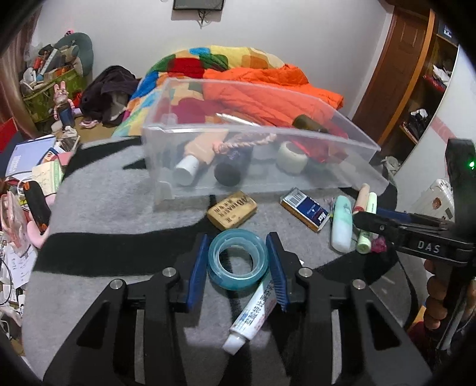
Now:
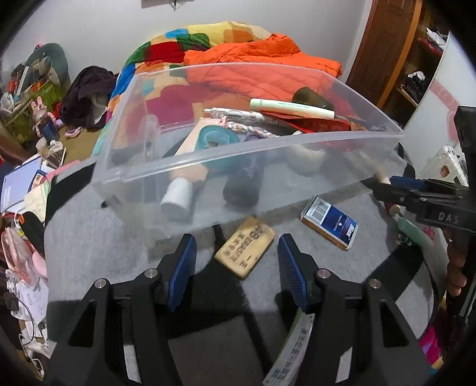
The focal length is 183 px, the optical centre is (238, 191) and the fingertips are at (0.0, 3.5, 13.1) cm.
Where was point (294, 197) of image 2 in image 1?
[277, 187]
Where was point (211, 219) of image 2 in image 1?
[208, 191]
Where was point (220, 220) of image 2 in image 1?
[215, 192]
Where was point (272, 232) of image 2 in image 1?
[254, 203]
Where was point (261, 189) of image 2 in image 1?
[248, 177]
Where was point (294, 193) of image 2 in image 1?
[277, 184]
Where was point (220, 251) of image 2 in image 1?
[211, 208]
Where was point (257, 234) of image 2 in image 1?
[242, 202]
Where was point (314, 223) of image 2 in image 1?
[290, 205]
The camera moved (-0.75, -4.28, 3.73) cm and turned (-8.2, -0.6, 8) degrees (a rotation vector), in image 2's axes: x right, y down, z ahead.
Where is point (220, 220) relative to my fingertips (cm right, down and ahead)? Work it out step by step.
In image 1: (215, 192)
Lens distortion: small
Corrected for the turn = (215, 192) rotated by (8.2, 0.6, -8) degrees = (215, 169)
Parallax in y = 169 - 220 = -51 px
Pixels from centre = 169 - 191 = -22 px
Depth = (focal length * move down - pixels from centre * move ahead) / parallax = (183 * (-4.28) - (-22) * 3.73) / (-51) = (-783.24 - (-82.06)) / (-51) = -701.18 / (-51) = 13.7 cm
Right of the camera = (x - centre x) * depth / focal length = (220 - 238) * 13.7 / 183 = -1.3 cm
Down from the camera = (y - centre y) * depth / focal length = (220 - 191) * 13.7 / 183 = 2.2 cm
Offset = (right, down, depth) - fingertips = (-1.3, 2.2, 13.7) - (0.0, 3.5, 13.1) = (-1.3, -1.3, 0.6) cm
Would the fingertips close on that exact spot? maybe
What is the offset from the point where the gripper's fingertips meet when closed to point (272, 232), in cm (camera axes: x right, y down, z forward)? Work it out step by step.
In image 1: (254, 203)
Lens distortion: small
Corrected for the turn = (254, 203) rotated by (8.2, 0.6, -8) degrees = (256, 174)
Parallax in y = 174 - 232 = -58 px
Pixels from centre = 174 - 191 = -17 px
Depth = (focal length * move down - pixels from centre * move ahead) / parallax = (183 * (-4.28) - (-17) * 3.73) / (-58) = (-783.24 - (-63.41)) / (-58) = -719.83 / (-58) = 12.4 cm
Right of the camera ~ 2.4 cm
Down from the camera ~ 2.9 cm
Offset = (right, down, depth) - fingertips = (2.4, 2.9, 12.4) - (0.0, 3.5, 13.1) = (2.4, -0.6, -0.7) cm
Would the fingertips close on that exact spot? maybe
